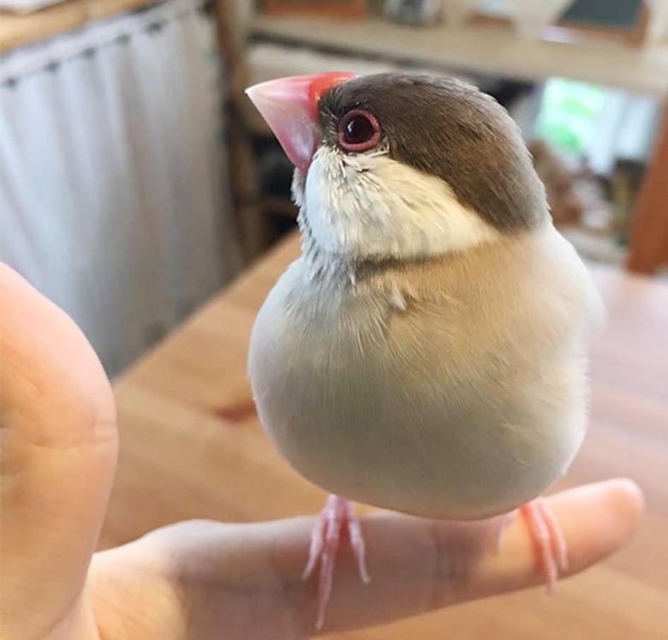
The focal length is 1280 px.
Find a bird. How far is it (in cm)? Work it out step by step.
Position in the image: (418, 312)
Opposite edges: (384, 76), (448, 517)
Apparent span = √((448 − 384)² + (517 − 76)²) = 446 px
True span ≈ 6.8 cm
Distance = focal length × true span / apparent span = 1280 × 6.8 / 446 = 19.5 cm
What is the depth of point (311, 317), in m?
0.200
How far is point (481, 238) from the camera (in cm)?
19.4
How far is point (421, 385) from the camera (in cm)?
19.1
